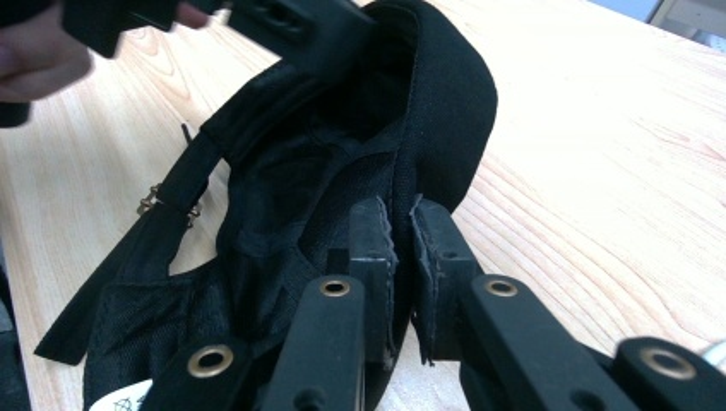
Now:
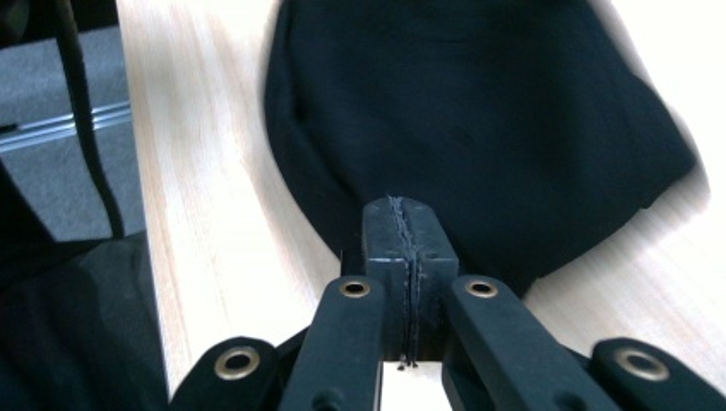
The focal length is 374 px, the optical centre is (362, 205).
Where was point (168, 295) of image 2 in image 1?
[41, 383]
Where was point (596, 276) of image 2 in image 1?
hidden
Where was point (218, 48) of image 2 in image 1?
[91, 121]
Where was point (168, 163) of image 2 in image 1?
[39, 245]
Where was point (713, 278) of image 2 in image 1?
[550, 257]
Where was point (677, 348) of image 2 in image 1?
hidden
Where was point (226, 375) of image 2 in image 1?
on the gripper
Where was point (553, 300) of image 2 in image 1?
hidden
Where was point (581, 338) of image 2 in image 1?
hidden
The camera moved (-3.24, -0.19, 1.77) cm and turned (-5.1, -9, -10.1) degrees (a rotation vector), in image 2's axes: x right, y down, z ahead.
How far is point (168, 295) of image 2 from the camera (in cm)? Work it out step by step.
In image 1: (41, 383)
Lens distortion: small
Corrected for the turn = (41, 383) rotated by (5.1, 9, 10.1) degrees = (120, 281)
Parallax in x = 120 - 168 = -48 px
Pixels from centre = 120 - 362 = -242 px
Depth = (focal length * move right - pixels from centre * move ahead) / parallax = (374 * (-3.24) - (-242) * 1.77) / (-48) = (-1211.76 - (-428.34)) / (-48) = -783.42 / (-48) = 16.3 cm
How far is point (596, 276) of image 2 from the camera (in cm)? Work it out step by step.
In image 1: hidden, so can't triangulate
Estimated depth: about 16.9 cm
